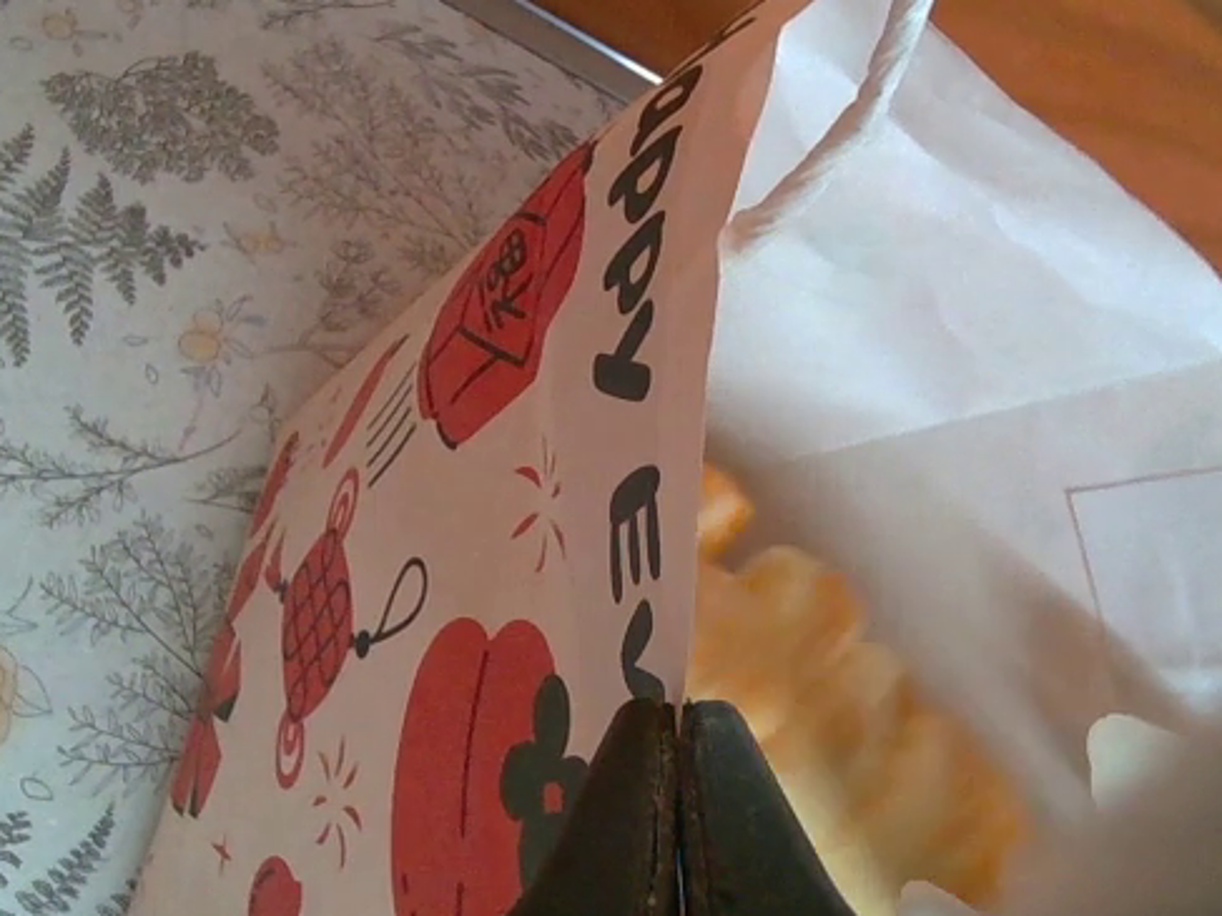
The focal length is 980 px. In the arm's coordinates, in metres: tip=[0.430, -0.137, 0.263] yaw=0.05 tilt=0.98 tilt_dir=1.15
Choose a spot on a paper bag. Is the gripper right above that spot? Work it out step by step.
Paper bag: at (969, 360)
Spot straight below the gripper: (346, 768)
Gap right in the picture ≈ 0.113 m
Gap up in the picture ≈ 0.086 m
Picture right, in the arm's axes = (cos(yaw), sin(yaw)) = (cos(0.05), sin(0.05)) = (0.999, 0.050)
Picture up, in the arm's axes = (-sin(yaw), cos(yaw)) = (-0.050, 0.999)
Move = gap right × picture right + gap up × picture up = 0.113 × (0.999, 0.050) + 0.086 × (-0.050, 0.999) = (0.109, 0.092) m
Target = tip + move = (0.430, -0.137) + (0.109, 0.092) = (0.539, -0.045) m
Length of the move = √(0.109² + 0.092²) = 0.143 m
Lined up (within 0.02 m)? 0.143 ≥ 0.02, so no
